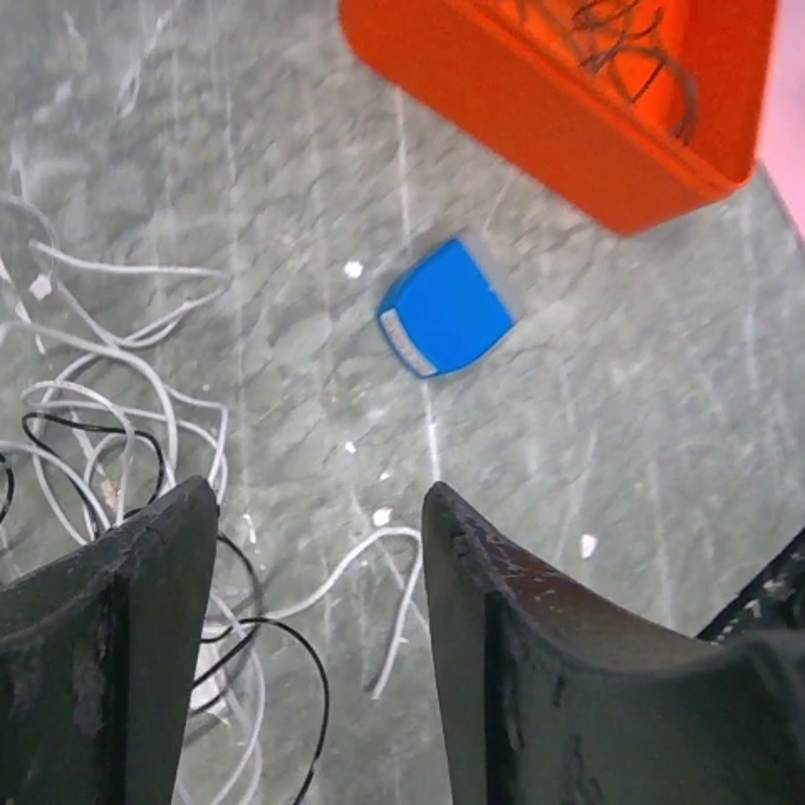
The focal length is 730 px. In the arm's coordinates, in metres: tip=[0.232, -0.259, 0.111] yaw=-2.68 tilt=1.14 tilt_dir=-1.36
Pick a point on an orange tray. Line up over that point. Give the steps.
Orange tray: pixel (483, 62)
Spot straight below the gripper: (179, 508)
Error right in the image ≈ 0.094 m
Error up in the image ≈ 0.169 m
Image right, in the arm's axes = (cos(yaw), sin(yaw)) = (cos(-2.68), sin(-2.68)) = (-0.895, -0.445)
Image up, in the arm's axes = (-sin(yaw), cos(yaw)) = (0.445, -0.895)
Move = error right × image right + error up × image up = 0.094 × (-0.895, -0.445) + 0.169 × (0.445, -0.895) = (-0.009, -0.193) m
Target = tip + move = (0.232, -0.259) + (-0.009, -0.193) = (0.223, -0.452) m
Distance to move = √((-0.009)² + (-0.193)²) = 0.193 m
Already lined up (within 0.02 m)? 0.193 ≥ 0.02, so no
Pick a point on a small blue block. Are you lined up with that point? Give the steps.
Small blue block: pixel (445, 314)
Spot straight below the gripper: (179, 508)
Error right in the image ≈ 0.090 m
Error up in the image ≈ 0.075 m
Image right, in the arm's axes = (cos(yaw), sin(yaw)) = (cos(-2.68), sin(-2.68)) = (-0.895, -0.445)
Image up, in the arm's axes = (-sin(yaw), cos(yaw)) = (0.445, -0.895)
Move = error right × image right + error up × image up = 0.090 × (-0.895, -0.445) + 0.075 × (0.445, -0.895) = (-0.047, -0.107) m
Target = tip + move = (0.232, -0.259) + (-0.047, -0.107) = (0.185, -0.366) m
Distance to move = √((-0.047)² + (-0.107)²) = 0.117 m
Lined up (within 0.02 m)? 0.117 ≥ 0.02, so no
